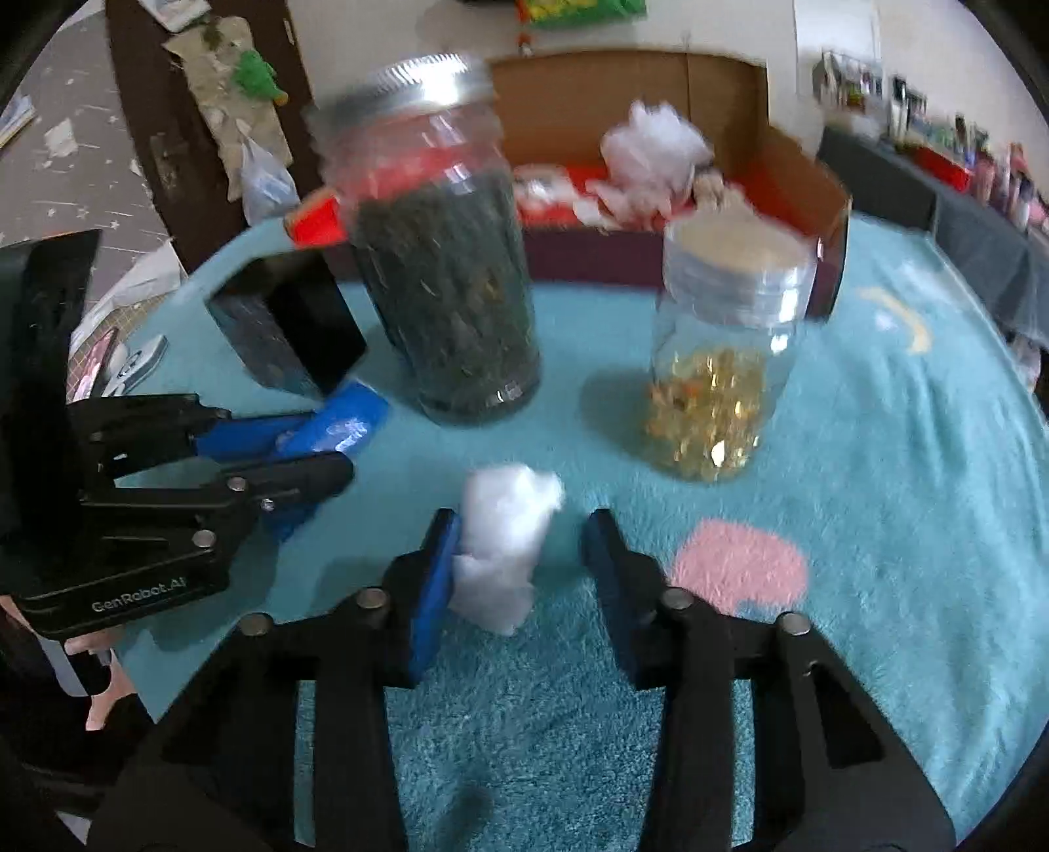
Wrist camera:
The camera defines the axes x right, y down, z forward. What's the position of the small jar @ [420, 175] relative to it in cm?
(-2.6, -6.4, 9.0)
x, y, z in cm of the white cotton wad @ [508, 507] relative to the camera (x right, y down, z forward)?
(-0.4, 2.5, 11.2)
